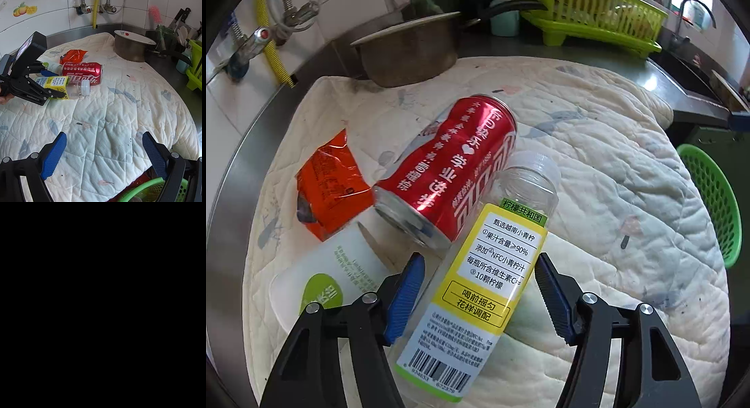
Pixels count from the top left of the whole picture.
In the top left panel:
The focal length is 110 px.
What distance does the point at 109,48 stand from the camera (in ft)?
1.632

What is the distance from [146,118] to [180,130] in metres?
0.099

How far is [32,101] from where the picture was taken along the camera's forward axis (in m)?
0.190

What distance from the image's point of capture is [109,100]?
0.923 feet

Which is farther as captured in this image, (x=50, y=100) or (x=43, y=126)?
(x=50, y=100)

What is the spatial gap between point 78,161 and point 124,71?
30.6 centimetres

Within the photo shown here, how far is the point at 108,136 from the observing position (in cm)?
21.7

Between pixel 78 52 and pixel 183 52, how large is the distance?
45.9 cm

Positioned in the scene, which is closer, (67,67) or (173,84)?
(67,67)

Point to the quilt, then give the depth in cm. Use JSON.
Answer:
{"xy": [104, 125], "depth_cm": 23.5}

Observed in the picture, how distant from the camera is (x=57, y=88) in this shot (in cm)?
24.9

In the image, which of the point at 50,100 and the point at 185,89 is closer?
the point at 50,100

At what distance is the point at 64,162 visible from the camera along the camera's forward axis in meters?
0.181

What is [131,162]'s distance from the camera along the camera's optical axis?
0.180 meters

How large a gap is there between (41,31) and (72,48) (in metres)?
0.165

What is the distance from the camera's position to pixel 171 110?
25.4 centimetres

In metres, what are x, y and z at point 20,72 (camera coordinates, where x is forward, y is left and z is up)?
(0.152, 0.141, 0.051)

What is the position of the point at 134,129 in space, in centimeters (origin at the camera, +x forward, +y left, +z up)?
(22.6, -7.3, -6.2)

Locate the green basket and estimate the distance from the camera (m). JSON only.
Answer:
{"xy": [140, 187], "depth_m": 0.192}
